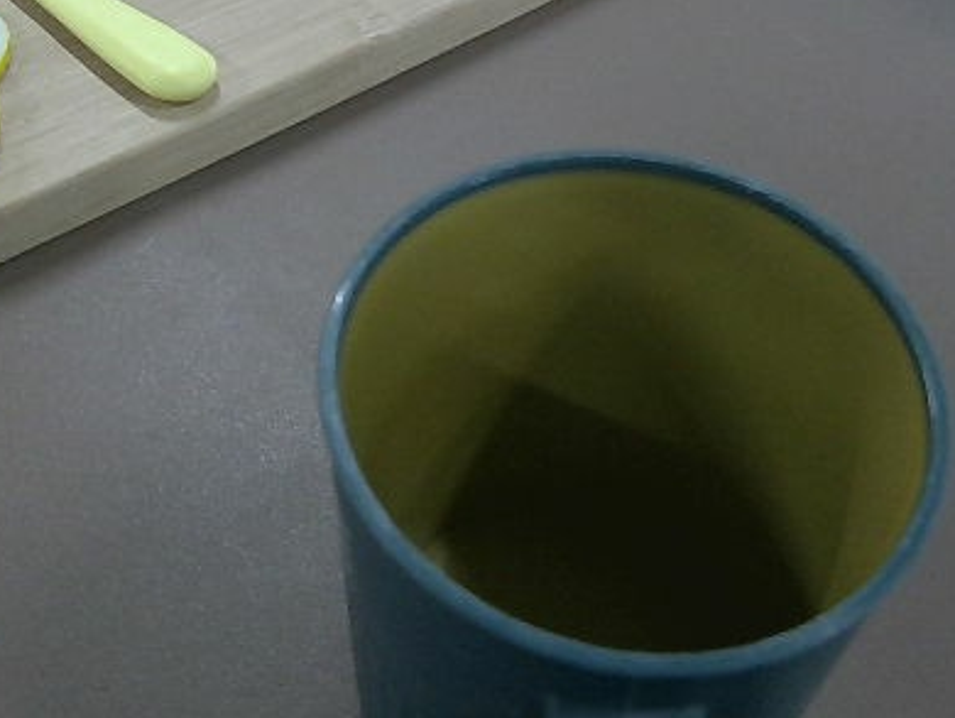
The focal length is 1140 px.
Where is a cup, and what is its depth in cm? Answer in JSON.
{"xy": [635, 420], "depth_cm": 21.0}
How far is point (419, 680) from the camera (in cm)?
14.7
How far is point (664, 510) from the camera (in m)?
0.220
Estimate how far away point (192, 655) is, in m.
0.216
